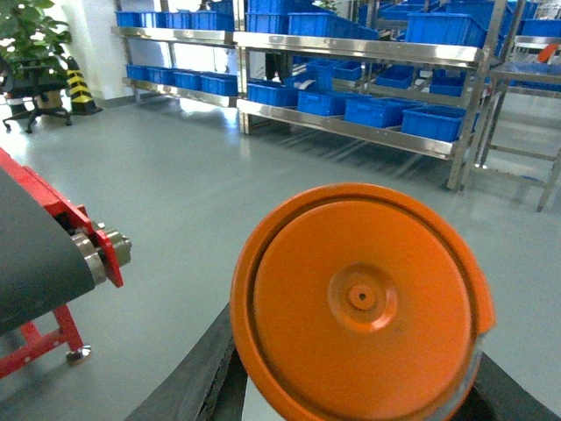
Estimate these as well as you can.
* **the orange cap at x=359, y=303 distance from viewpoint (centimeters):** 7
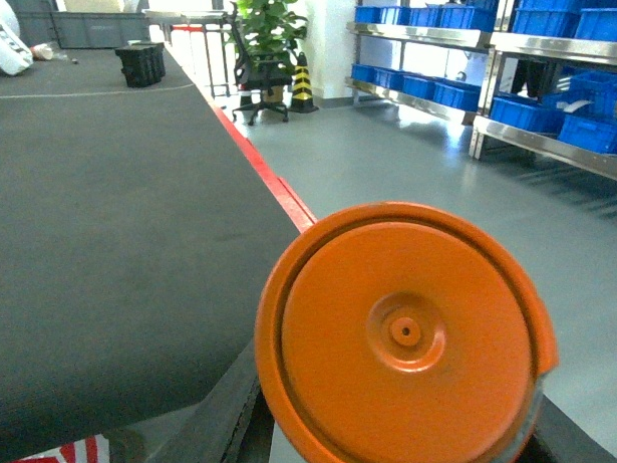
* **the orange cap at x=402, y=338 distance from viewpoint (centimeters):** 6
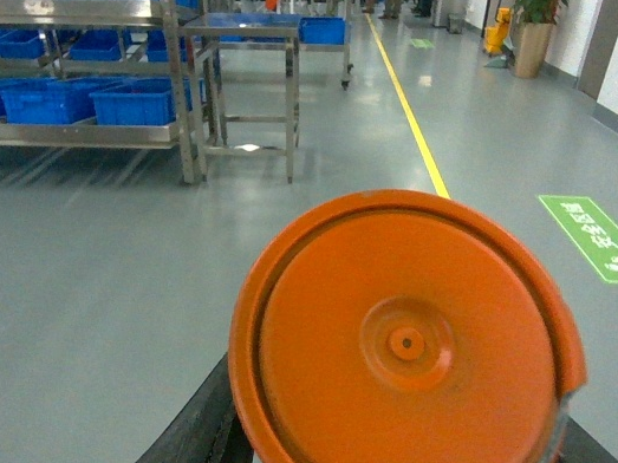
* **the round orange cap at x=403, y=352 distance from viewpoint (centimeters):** 7
